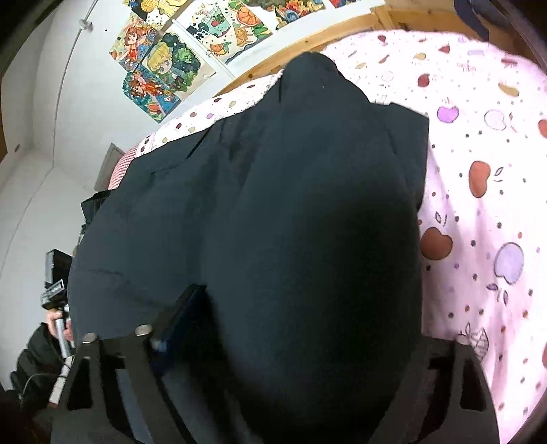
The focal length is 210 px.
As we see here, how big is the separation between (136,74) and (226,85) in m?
0.51

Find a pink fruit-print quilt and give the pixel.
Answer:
(479,171)

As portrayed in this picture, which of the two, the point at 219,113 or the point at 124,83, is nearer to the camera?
the point at 219,113

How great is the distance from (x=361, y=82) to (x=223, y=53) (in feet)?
2.59

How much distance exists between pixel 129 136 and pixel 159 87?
17.91 inches

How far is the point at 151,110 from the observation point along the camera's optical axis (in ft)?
2.83

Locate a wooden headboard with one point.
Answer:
(308, 41)

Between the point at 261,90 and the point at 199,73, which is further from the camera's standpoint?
the point at 199,73

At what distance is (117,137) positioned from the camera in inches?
39.61

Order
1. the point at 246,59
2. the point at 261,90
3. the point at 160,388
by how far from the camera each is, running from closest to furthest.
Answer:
the point at 160,388
the point at 261,90
the point at 246,59

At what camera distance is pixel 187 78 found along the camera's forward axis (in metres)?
0.72

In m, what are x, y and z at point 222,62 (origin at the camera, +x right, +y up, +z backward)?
(-0.219, 0.700, -0.658)

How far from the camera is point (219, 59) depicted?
645 millimetres

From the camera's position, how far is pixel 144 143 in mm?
423

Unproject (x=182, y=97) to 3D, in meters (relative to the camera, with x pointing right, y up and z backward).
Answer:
(-0.449, 0.644, -0.804)

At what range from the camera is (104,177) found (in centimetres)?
135.6

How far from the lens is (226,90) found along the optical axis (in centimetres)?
75.0

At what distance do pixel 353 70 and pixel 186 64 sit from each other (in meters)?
0.86

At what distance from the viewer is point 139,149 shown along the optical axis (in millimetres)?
426
